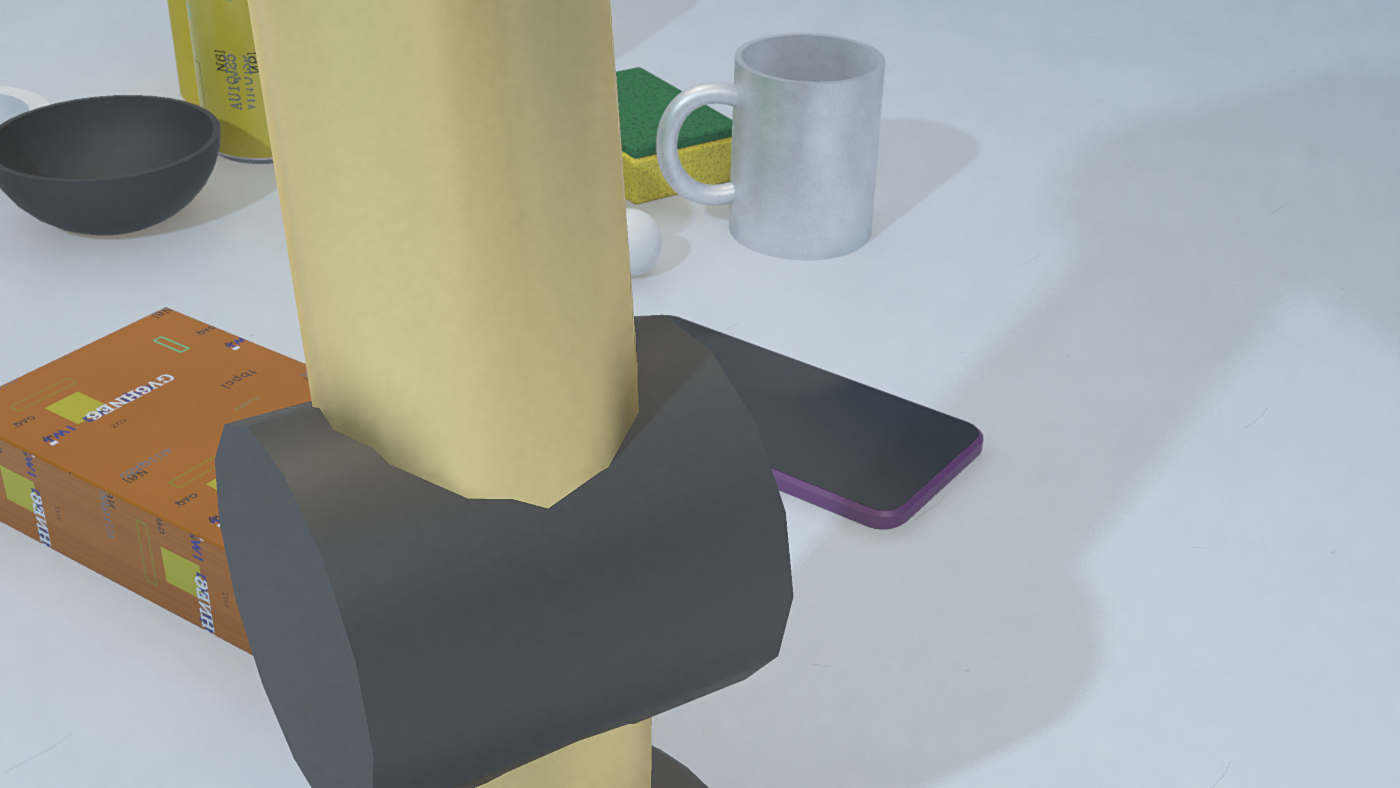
In this image, the depth of the spot at (x=21, y=117) is roughly 0.813 m.
The estimated depth of the mug at (x=791, y=144) from the camera is 0.762 m.
Relative to the camera, the bowl at (x=108, y=151) sits at a depth of 0.841 m.
In camera coordinates, the spot at (x=544, y=605) has a depth of 0.327 m.
The distance separating the spot at (x=21, y=117) and the mug at (x=791, y=144) is roughly 0.372 m.
Measured from the camera, the spot at (x=1364, y=93) sits behind the spot at (x=344, y=785) by 0.659 m.
